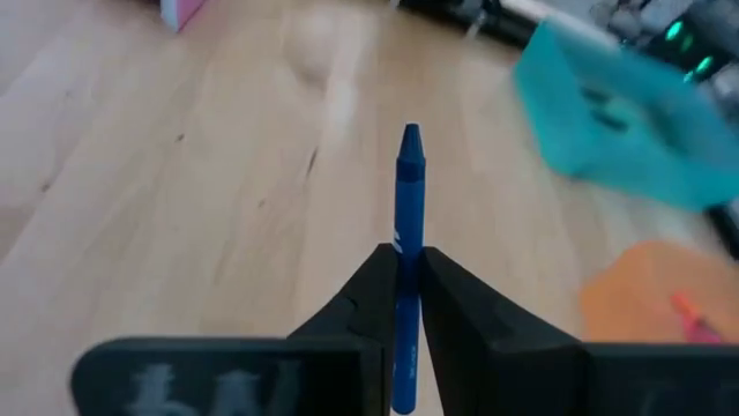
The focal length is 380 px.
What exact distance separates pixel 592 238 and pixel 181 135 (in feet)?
1.168

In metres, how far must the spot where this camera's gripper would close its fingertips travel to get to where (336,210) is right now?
0.156

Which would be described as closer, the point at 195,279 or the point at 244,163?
the point at 195,279

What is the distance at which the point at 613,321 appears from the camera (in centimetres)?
27.2

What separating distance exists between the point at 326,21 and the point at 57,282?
322 millimetres

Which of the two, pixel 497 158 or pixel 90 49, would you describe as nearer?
pixel 90 49

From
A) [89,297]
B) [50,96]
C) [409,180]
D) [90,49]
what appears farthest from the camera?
[90,49]

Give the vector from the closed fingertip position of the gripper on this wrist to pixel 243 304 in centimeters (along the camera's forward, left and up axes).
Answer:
(9.6, 7.9, -3.4)

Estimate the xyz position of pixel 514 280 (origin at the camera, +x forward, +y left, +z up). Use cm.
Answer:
(28.6, -11.1, -5.5)

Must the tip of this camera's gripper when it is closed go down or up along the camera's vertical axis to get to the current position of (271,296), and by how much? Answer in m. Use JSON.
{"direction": "down", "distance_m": 0.031}

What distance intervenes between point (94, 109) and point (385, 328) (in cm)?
25.8

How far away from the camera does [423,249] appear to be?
10.6 cm

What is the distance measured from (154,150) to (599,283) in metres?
0.337

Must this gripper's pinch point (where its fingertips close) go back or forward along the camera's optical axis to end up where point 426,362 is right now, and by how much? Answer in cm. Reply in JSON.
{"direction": "forward", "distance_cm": 11.7}

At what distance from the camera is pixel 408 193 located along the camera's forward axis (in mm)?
98

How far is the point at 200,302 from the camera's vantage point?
0.198m

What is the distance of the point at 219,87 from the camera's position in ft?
0.926

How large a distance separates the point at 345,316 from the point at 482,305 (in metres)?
0.026

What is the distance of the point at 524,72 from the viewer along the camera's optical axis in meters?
0.437

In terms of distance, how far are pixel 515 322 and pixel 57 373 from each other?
0.194m

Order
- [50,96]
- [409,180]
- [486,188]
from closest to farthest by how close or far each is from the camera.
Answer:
[409,180], [50,96], [486,188]

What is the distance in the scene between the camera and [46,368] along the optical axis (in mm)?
162

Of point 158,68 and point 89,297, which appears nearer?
point 89,297

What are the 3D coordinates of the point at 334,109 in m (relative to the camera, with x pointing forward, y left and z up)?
(0.315, 0.029, 0.083)

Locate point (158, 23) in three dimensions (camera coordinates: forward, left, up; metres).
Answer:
(0.295, 0.166, 0.146)

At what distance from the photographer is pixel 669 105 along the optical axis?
516mm

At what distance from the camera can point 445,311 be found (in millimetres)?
81
